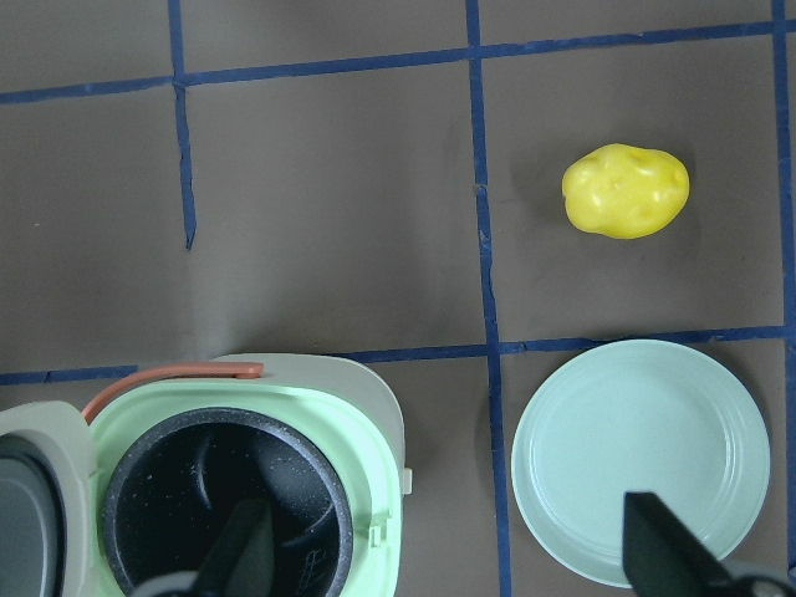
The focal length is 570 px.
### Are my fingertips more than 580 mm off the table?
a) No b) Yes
a

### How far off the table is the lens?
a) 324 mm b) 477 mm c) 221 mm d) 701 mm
b

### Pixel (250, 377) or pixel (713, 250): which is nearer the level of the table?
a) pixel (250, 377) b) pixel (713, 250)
b

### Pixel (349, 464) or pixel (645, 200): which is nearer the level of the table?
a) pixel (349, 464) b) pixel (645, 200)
b

